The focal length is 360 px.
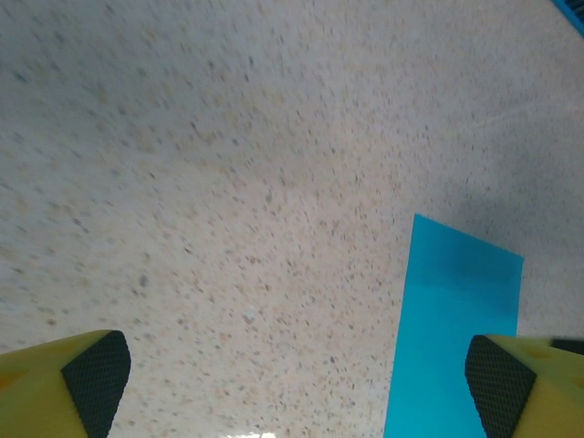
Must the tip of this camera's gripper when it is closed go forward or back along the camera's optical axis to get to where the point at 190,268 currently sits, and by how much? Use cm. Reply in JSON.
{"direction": "forward", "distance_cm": 9.8}

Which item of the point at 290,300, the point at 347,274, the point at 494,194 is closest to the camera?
the point at 290,300

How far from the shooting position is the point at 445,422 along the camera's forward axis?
12.08 inches

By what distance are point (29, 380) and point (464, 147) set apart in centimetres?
36.3

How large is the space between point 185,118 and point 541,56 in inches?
18.58

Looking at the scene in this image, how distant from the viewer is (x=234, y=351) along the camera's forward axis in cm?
20.3

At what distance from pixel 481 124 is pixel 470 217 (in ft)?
0.324

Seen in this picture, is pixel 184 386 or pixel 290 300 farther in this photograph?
pixel 290 300

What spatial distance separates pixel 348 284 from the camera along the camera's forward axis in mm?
252

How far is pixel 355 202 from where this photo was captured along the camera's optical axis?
0.850 feet

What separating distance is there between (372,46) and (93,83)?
203 mm

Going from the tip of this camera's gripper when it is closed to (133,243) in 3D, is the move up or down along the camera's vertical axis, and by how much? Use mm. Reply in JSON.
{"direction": "up", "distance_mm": 22}

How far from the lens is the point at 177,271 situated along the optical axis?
187 millimetres

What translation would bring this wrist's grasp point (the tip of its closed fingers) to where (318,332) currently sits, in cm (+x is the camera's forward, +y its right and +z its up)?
(14.2, 1.6, -4.1)

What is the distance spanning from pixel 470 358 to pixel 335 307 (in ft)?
0.511

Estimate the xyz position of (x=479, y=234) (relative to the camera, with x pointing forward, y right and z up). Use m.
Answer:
(0.348, 0.185, -0.015)

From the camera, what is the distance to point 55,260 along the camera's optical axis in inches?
6.22

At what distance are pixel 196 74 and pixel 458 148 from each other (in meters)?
0.252

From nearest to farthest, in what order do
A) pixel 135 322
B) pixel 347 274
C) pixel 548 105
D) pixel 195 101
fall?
pixel 135 322, pixel 195 101, pixel 347 274, pixel 548 105

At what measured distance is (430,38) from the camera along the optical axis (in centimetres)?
31.7

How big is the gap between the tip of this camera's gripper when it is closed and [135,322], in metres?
0.115

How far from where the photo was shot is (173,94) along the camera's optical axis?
0.624 feet

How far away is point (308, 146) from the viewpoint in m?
0.238

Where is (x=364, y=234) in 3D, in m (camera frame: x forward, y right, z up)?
(0.262, 0.053, -0.012)

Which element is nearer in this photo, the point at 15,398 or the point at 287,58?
the point at 15,398

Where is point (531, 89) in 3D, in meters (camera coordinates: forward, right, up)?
(0.424, 0.289, 0.155)

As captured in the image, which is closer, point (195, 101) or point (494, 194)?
point (195, 101)
